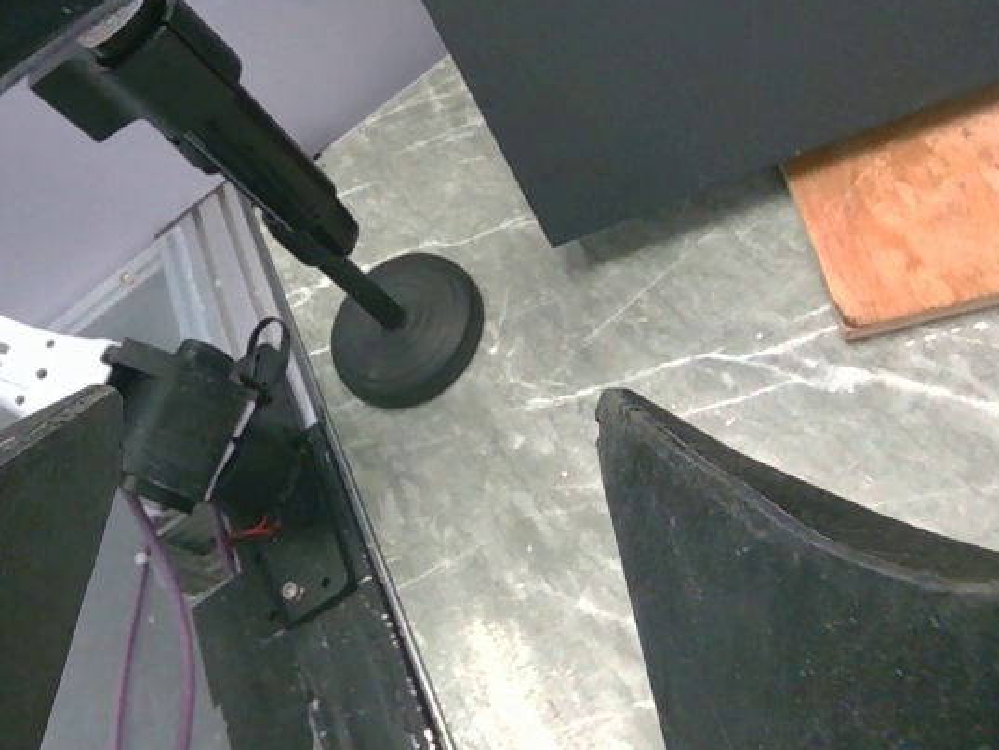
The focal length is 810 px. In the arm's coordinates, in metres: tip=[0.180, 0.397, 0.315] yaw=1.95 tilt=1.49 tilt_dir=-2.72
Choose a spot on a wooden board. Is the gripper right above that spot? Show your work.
Wooden board: pixel (983, 205)
Spot straight below the gripper: (707, 673)
Error right in the image ~ 0.175 m
Error up in the image ~ 0.189 m
Image right, in the arm's axes = (cos(yaw), sin(yaw)) = (cos(1.95), sin(1.95)) = (-0.370, 0.929)
Image up, in the arm's axes = (-sin(yaw), cos(yaw)) = (-0.929, -0.370)
Move = error right * image right + error up * image up = 0.175 * (-0.370, 0.929) + 0.189 * (-0.929, -0.370) = (-0.240, 0.093) m
Goal = tip + move = (0.180, 0.397) + (-0.240, 0.093) = (-0.060, 0.490) m
Distance to move = sqrt((-0.240)**2 + 0.093**2) = 0.257 m
Lined up (within 0.02 m)? 0.257 >= 0.02, so no
